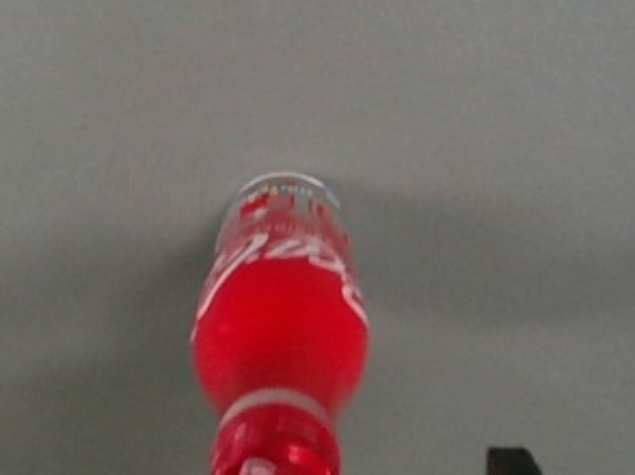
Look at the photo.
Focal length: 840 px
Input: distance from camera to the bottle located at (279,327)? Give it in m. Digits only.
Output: 0.212
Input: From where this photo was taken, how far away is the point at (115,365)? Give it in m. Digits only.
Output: 0.348
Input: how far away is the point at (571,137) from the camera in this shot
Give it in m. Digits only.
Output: 0.326
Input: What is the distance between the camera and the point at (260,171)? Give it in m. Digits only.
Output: 0.325
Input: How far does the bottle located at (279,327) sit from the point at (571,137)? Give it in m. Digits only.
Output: 0.168
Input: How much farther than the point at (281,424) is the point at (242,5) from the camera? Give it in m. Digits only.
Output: 0.135
